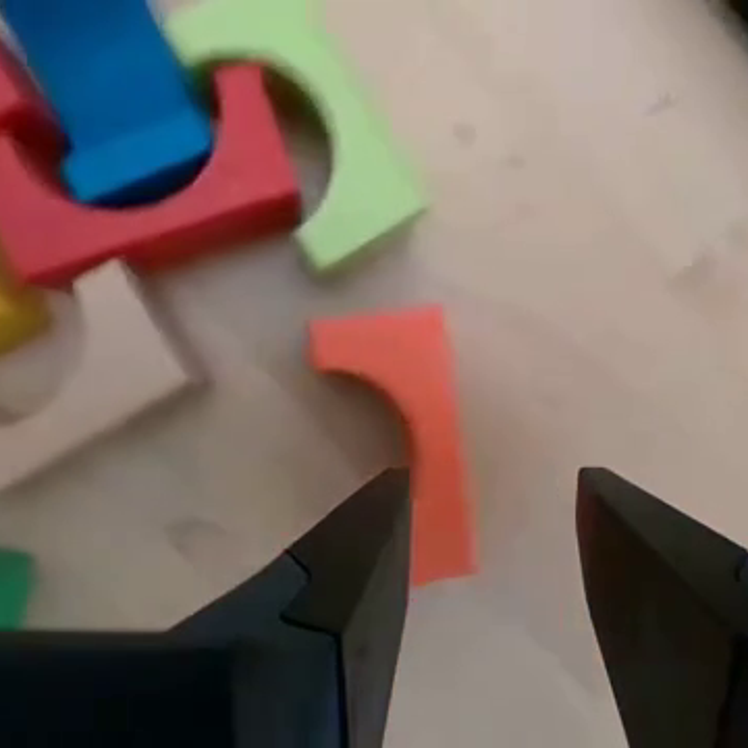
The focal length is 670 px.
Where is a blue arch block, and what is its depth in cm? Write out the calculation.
Pixel: (115, 82)
Endpoints: (55, 108), (177, 61)
Span in pixels = sqrt((177 - 55)^2 + (108 - 61)^2) = 131 px
Real span ≈ 2.7 cm
Distance from the camera = focal length * real span / span in pixels = 670 * 2.7 / 131 = 13.8 cm
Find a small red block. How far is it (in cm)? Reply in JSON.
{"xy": [239, 204], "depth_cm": 13.9}
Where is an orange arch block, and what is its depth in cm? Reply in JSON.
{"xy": [387, 350], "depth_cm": 14.5}
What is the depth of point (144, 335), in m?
0.137
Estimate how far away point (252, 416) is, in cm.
16.9
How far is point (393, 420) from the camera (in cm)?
17.4
